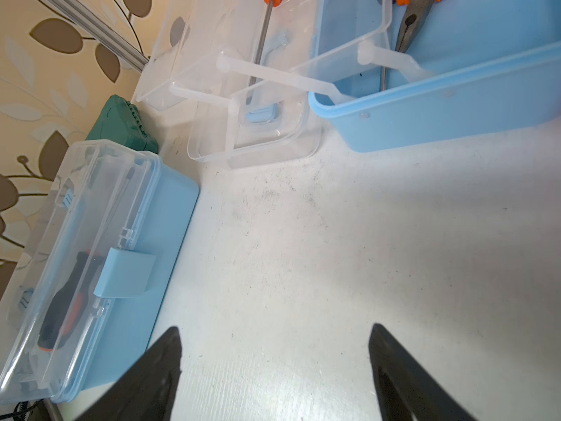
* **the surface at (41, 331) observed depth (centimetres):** 23.1
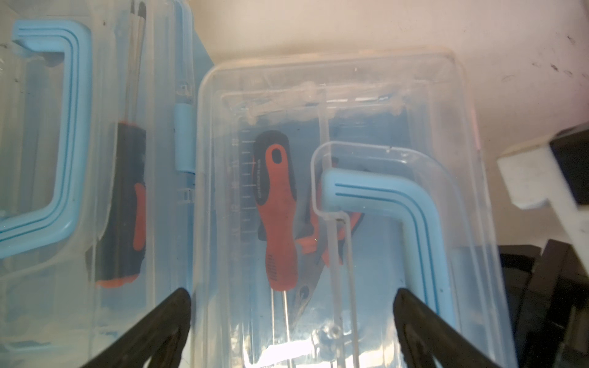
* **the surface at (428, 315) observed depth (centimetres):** 7.5
